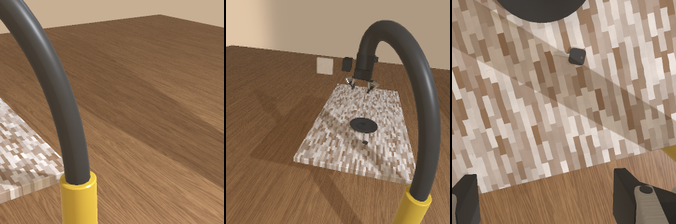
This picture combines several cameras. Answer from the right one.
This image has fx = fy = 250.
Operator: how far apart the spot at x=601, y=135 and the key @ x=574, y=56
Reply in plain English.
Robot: Straight line: 138 mm.
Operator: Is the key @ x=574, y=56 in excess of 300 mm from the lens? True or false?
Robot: True.
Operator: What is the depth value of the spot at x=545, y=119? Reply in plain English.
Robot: I'd say 406 mm.
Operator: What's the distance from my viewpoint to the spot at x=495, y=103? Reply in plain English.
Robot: I'd estimate 394 mm.
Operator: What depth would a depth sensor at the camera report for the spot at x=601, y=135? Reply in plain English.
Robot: About 420 mm from the camera.
